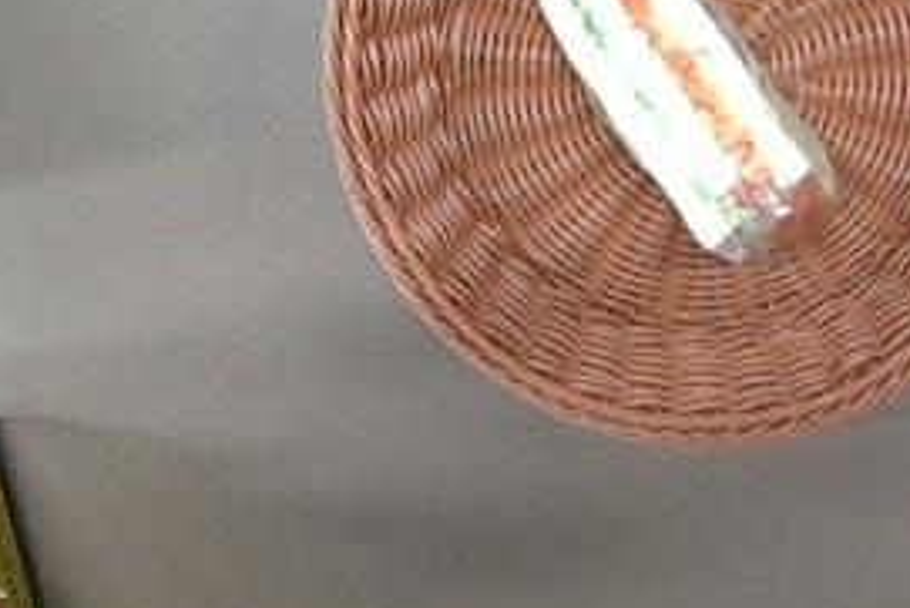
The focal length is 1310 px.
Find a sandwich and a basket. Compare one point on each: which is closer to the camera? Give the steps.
Sandwich: pixel (686, 85), depth ≈ 45.2 cm
Basket: pixel (441, 273), depth ≈ 53.4 cm
Depths: 45.2 < 53.4
Closer: sandwich
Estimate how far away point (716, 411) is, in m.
0.55
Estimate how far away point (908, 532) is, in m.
0.61
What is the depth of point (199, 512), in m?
0.62
